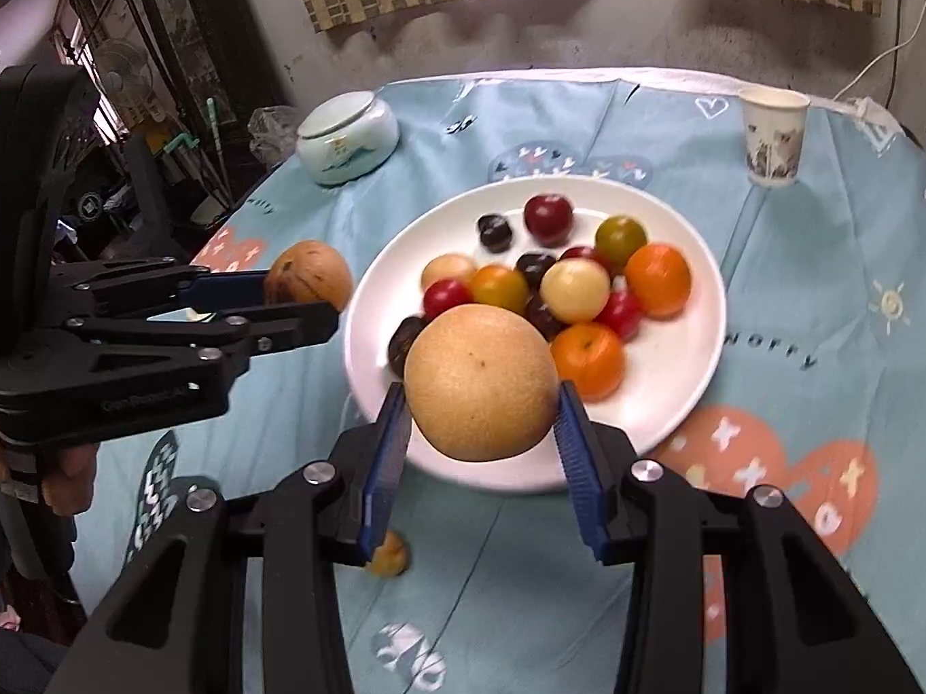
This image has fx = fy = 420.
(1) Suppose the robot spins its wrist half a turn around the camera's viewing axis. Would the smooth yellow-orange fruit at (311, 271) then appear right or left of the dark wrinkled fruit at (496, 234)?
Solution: Right.
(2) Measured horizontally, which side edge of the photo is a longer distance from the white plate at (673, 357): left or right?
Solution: Left.
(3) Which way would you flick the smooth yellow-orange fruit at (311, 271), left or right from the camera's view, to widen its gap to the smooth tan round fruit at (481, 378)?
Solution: Left.
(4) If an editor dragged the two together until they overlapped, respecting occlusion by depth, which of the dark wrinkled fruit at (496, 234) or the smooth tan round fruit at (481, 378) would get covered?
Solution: The dark wrinkled fruit.
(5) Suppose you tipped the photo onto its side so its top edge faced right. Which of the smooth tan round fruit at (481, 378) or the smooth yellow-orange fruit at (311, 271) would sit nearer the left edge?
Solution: The smooth tan round fruit.
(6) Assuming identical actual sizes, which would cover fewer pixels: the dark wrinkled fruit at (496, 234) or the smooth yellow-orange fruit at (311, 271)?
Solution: The dark wrinkled fruit.
